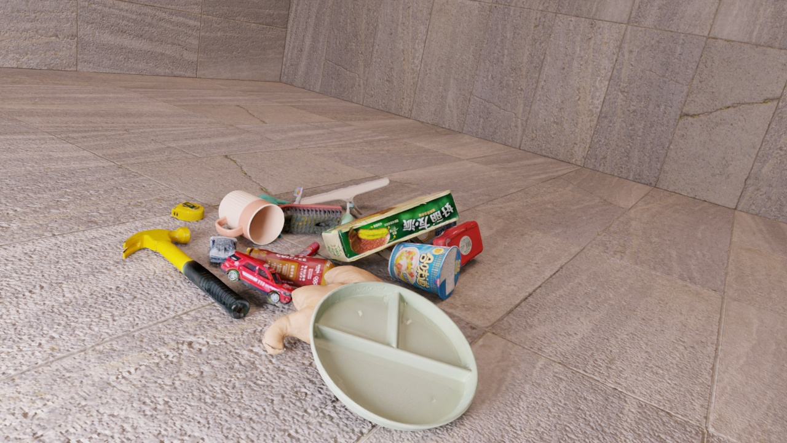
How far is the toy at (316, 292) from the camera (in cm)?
81.1
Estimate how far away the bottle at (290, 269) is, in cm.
93.5
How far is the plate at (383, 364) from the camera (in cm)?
72.4
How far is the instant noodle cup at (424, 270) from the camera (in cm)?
103.0
